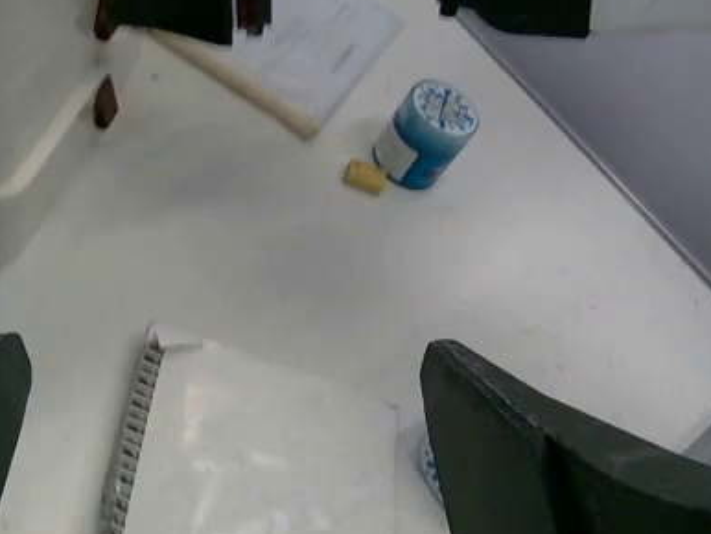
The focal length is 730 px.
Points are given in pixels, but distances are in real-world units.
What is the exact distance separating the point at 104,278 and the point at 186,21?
0.17 metres

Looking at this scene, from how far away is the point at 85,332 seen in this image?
44.1 cm

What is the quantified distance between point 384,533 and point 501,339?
7.85 inches

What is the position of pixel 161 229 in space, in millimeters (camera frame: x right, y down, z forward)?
(-140, -27, 509)

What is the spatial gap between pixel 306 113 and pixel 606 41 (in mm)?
359

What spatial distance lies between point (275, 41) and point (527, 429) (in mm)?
627

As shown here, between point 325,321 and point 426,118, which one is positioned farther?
point 426,118

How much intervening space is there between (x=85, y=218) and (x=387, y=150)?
0.863 ft

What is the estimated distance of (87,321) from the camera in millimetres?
446

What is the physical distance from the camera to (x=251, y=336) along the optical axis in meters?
0.49

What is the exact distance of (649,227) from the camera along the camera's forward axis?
2.485 ft

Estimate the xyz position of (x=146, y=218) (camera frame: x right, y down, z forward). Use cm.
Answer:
(-15.1, -3.5, 50.8)

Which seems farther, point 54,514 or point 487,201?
point 487,201

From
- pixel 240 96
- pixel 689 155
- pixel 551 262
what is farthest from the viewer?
pixel 689 155

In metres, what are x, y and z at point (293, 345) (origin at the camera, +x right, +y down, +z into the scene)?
(-0.044, 0.055, 0.504)

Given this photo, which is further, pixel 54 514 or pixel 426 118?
pixel 426 118

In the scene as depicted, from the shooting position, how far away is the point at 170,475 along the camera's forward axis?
0.40m

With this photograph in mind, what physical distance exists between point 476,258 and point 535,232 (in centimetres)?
8.2

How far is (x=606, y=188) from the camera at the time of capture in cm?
76.4

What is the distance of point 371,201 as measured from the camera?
61.4cm

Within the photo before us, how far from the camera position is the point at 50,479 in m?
0.39

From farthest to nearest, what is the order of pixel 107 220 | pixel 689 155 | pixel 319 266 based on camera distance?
pixel 689 155 → pixel 319 266 → pixel 107 220

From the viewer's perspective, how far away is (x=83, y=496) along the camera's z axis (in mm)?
388
